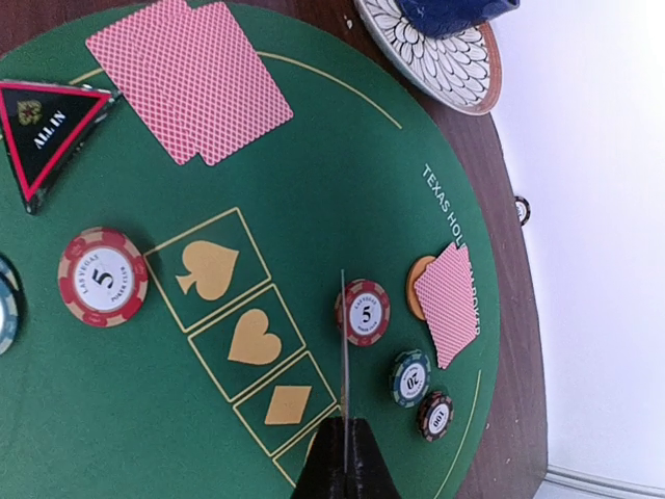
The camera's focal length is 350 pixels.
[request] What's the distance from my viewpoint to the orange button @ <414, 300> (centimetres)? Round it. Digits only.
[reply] 25
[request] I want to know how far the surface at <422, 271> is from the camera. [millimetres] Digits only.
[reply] 256
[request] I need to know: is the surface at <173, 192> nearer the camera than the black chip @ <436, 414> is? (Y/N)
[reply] Y
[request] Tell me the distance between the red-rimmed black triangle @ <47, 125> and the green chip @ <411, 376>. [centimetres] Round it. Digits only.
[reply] 26
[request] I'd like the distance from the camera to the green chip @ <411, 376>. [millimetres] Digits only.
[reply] 232
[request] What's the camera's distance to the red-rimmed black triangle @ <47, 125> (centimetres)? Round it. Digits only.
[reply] 11
